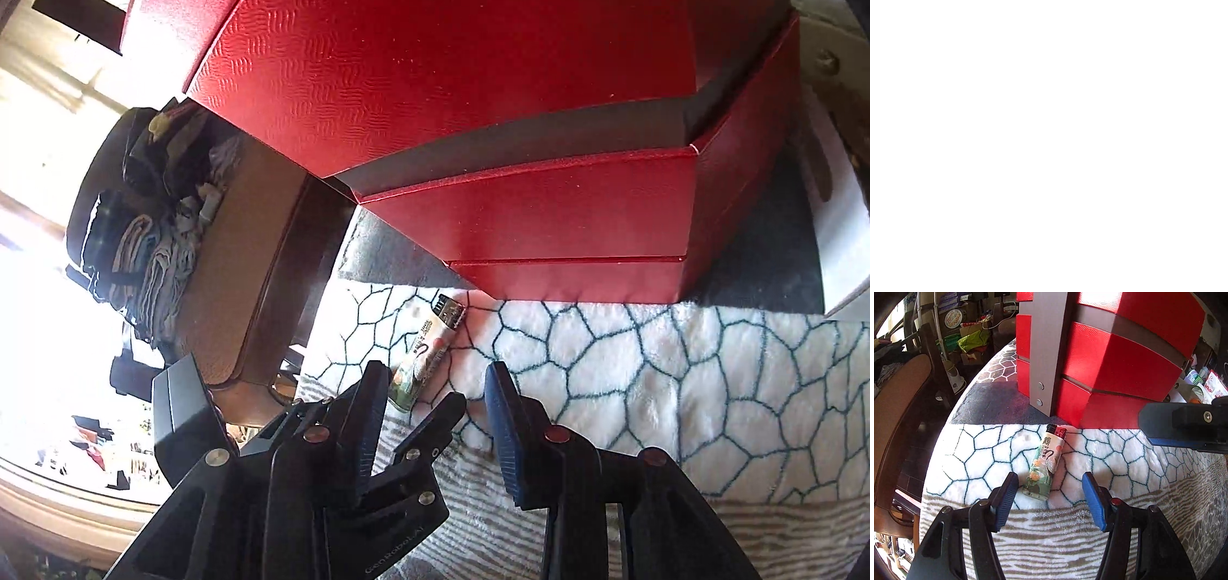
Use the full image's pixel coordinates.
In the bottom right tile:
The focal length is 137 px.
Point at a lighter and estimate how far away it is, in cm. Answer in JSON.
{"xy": [1045, 462], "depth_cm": 12.4}
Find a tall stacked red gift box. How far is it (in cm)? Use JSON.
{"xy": [1117, 369], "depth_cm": 9.6}
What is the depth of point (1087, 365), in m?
0.102
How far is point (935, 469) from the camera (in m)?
0.113
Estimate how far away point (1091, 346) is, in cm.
8.6
